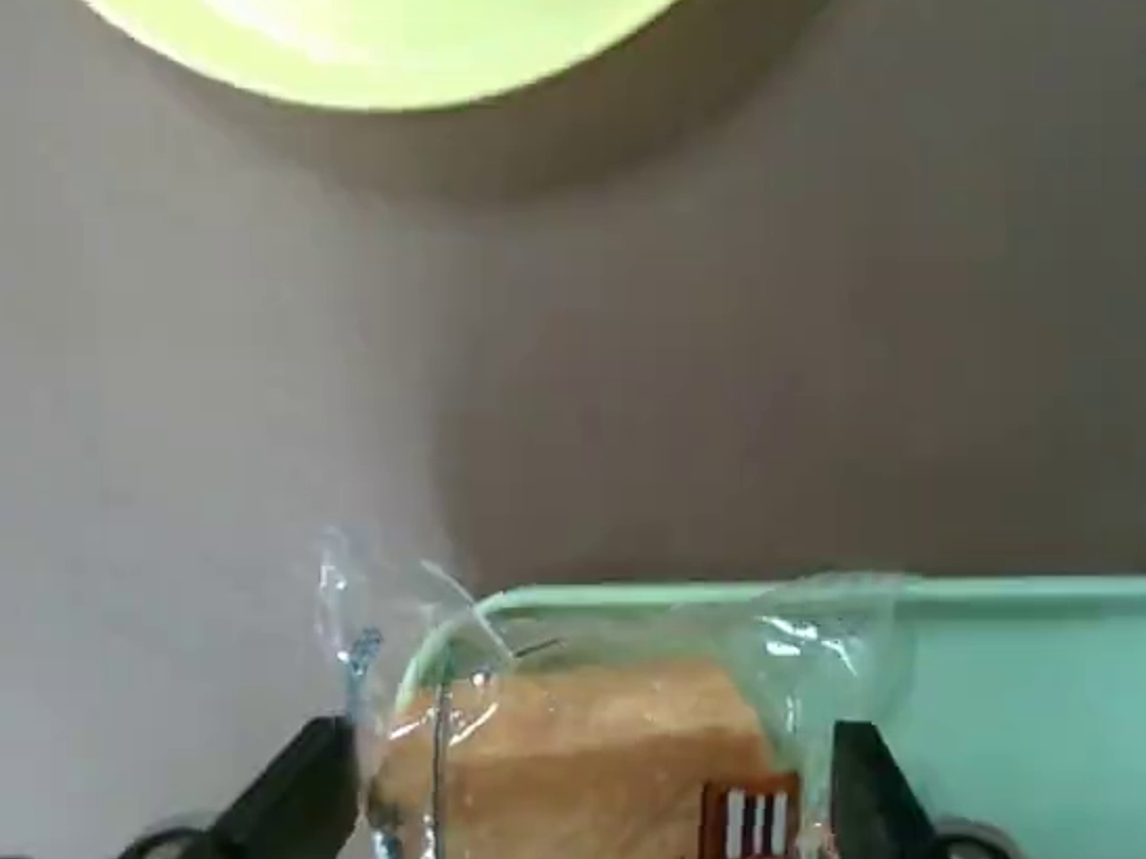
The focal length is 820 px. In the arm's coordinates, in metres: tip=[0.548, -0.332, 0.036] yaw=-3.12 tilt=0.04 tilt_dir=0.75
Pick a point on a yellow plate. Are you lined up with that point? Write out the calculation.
Yellow plate: pixel (378, 32)
Where the gripper would land: (597, 731)
Error right in the picture ≈ -0.046 m
Error up in the picture ≈ 0.138 m
Picture right, in the arm's axes = (cos(yaw), sin(yaw)) = (cos(-3.12), sin(-3.12)) = (-1.000, -0.022)
Picture up, in the arm's axes = (-sin(yaw), cos(yaw)) = (0.022, -1.000)
Move = error right * picture right + error up * picture up = -0.046 * (-1.000, -0.022) + 0.138 * (0.022, -1.000) = (0.049, -0.137) m
Goal = tip + move = (0.548, -0.332) + (0.049, -0.137) = (0.597, -0.469) m
Distance to move = sqrt(0.049^2 + (-0.137)^2) = 0.145 m
Lined up (within 0.02 m)? 0.145 >= 0.02, so no
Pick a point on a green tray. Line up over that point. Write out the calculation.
Green tray: pixel (1113, 719)
Where the gripper would land: (597, 731)
Error right in the picture ≈ 0.117 m
Error up in the picture ≈ -0.014 m
Picture right, in the arm's axes = (cos(yaw), sin(yaw)) = (cos(-3.12), sin(-3.12)) = (-1.000, -0.022)
Picture up, in the arm's axes = (-sin(yaw), cos(yaw)) = (0.022, -1.000)
Move = error right * picture right + error up * picture up = 0.117 * (-1.000, -0.022) + (-0.014) * (0.022, -1.000) = (-0.117, 0.011) m
Goal = tip + move = (0.548, -0.332) + (-0.117, 0.011) = (0.431, -0.321) m
Distance to move = sqrt((-0.117)^2 + 0.011^2) = 0.118 m
Lined up already (within 0.02 m)? 0.118 >= 0.02, so no
